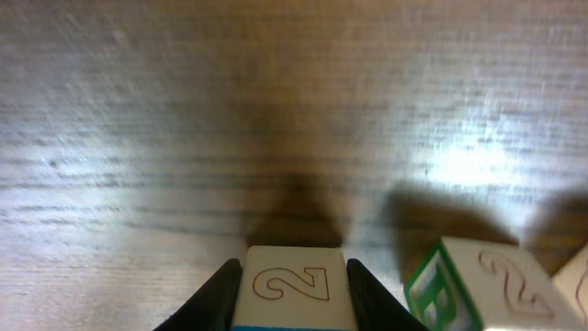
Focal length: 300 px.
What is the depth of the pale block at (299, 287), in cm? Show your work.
Physical span ≈ 2.9 cm
Opposite edges: (239, 288), (348, 287)
Span in the image = sqrt((348 - 239)^2 + (288 - 287)^2) = 109 px
Distance = focal length * physical span / span in the image = 300 * 2.9 / 109 = 8.0 cm
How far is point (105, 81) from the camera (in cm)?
6.9
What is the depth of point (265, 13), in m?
0.061
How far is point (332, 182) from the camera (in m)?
0.085
